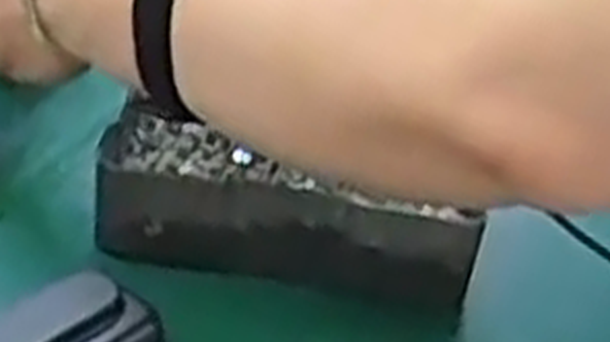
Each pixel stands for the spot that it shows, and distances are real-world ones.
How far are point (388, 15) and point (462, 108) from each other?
0.040 m

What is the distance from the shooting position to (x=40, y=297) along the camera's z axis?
0.540 m

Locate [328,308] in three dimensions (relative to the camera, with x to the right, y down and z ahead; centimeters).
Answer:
(1.0, 5.7, 60.7)

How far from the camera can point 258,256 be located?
607 mm

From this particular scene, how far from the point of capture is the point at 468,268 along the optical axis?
606 mm

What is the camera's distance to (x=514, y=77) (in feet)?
1.598

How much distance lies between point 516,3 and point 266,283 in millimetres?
179

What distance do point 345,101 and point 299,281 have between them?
0.122 metres

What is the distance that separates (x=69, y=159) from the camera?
2.281 feet

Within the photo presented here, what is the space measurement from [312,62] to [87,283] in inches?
4.86

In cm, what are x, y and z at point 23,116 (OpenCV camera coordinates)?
(-14.0, -2.7, 72.4)

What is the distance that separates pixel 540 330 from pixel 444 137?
0.141 metres

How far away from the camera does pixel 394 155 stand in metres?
0.517

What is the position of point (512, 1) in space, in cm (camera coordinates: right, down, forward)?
(6.8, -5.6, 49.0)

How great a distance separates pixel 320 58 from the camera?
0.512 meters

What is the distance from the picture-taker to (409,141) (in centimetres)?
50.7

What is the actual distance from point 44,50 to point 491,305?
221 mm

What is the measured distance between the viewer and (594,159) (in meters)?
0.505
